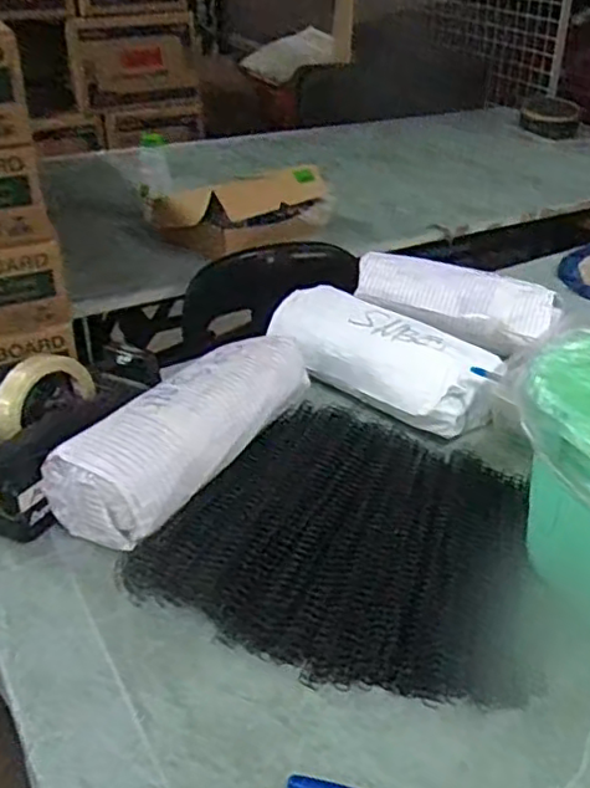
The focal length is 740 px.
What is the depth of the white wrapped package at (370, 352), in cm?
85.3
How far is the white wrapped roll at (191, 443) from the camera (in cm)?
73.2
